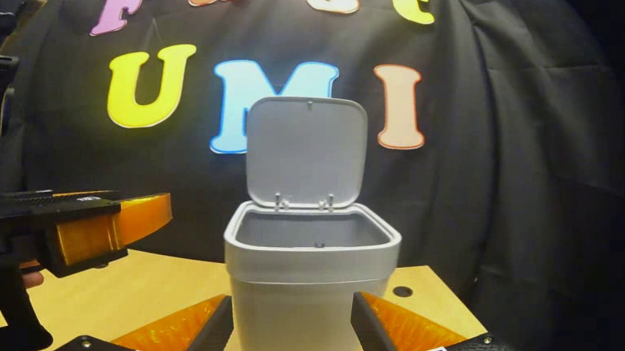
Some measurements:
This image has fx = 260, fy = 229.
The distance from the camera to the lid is 398 millimetres.
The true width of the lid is 197 millimetres.
